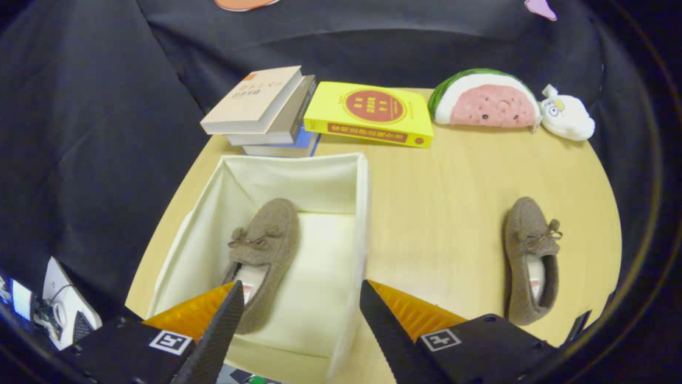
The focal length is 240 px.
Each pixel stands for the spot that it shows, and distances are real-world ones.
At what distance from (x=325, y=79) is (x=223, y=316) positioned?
0.833 metres

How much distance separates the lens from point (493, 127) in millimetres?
498

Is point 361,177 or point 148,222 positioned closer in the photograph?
point 361,177

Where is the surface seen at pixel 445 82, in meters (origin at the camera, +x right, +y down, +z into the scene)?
(0.262, -0.292, 0.470)

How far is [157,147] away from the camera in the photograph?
2.374 feet

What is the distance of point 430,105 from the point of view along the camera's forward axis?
511 mm

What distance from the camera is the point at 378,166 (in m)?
0.455

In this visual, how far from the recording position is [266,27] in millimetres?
572

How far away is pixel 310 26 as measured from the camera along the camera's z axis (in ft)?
1.871

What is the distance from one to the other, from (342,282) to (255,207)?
0.187 metres

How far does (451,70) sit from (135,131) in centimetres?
118.0

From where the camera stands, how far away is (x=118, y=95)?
0.491 m

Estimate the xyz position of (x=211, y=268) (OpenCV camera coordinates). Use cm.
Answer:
(-15.9, 11.5, 25.4)

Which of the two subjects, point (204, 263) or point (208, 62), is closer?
point (204, 263)

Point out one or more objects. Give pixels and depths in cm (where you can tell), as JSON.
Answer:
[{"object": "wooden table", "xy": [442, 206], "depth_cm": 38.5}, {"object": "small white plush", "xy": [567, 117]}, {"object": "watermelon-slice plush", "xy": [484, 101], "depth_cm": 42.4}, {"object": "cream fabric storage box", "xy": [339, 185], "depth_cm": 29.1}, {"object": "yellow book", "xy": [372, 113], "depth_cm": 47.1}]

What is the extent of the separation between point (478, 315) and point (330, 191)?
308mm

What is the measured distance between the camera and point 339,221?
369 millimetres

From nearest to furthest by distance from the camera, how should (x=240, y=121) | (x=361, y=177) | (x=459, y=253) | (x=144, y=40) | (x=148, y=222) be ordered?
(x=361, y=177), (x=459, y=253), (x=240, y=121), (x=144, y=40), (x=148, y=222)
